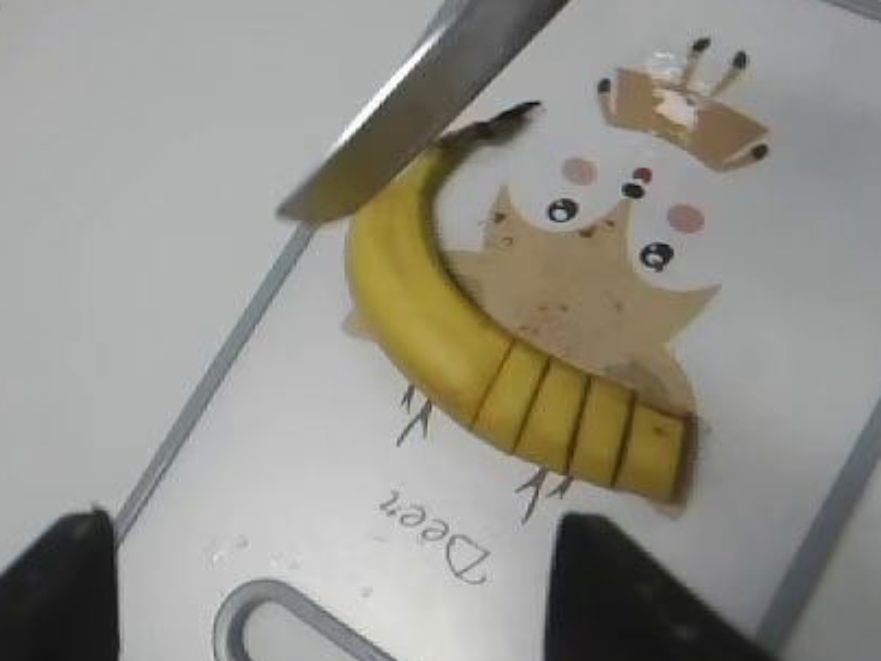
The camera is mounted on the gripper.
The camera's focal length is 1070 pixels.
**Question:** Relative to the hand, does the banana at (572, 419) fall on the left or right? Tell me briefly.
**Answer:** Compared with the jaws, the banana at (572, 419) is off to the right.

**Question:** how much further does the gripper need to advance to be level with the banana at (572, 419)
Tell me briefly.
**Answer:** Looking down the gripper's axis, the fingertips are behind the banana at (572, 419) by 0.223 meters.

